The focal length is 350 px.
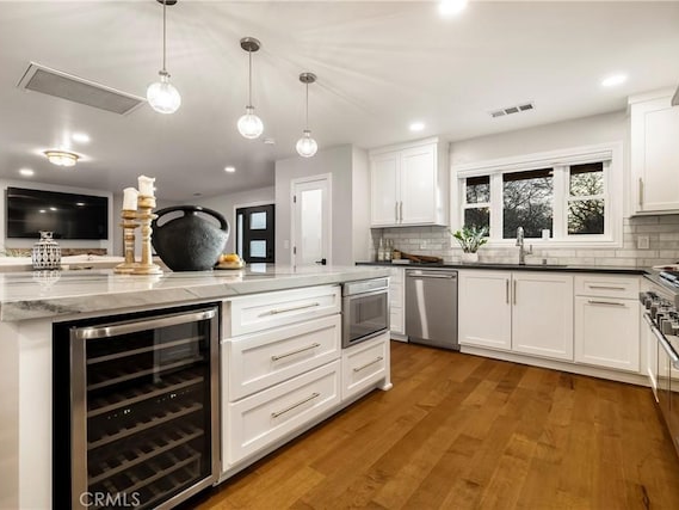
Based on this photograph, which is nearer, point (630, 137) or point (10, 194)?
point (630, 137)

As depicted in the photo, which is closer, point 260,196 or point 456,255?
point 456,255

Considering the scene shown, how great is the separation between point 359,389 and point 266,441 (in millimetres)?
798

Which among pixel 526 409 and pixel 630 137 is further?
pixel 630 137

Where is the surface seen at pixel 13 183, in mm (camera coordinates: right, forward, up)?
(-5983, 6186, 1315)

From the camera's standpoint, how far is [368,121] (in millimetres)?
3573

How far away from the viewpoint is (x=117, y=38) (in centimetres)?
209

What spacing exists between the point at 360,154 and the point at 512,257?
2168 millimetres

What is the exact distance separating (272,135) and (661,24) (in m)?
3.23

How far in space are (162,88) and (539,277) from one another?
126 inches

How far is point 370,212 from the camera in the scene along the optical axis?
4580 millimetres

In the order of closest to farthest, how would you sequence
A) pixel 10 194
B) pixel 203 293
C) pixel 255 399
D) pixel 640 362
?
pixel 203 293
pixel 255 399
pixel 640 362
pixel 10 194

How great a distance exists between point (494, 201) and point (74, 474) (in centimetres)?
420

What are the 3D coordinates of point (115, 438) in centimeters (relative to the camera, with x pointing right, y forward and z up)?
(-72, 109, -59)

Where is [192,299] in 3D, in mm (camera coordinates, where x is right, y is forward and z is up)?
(-527, 1232, -158)

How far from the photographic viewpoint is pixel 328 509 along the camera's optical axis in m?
1.39

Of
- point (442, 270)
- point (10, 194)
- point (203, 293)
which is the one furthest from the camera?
point (10, 194)

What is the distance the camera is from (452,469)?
168 cm

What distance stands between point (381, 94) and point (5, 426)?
120 inches

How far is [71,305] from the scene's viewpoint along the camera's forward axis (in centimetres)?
92

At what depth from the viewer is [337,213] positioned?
444 cm

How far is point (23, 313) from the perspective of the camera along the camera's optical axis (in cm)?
84

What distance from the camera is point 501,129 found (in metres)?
3.84
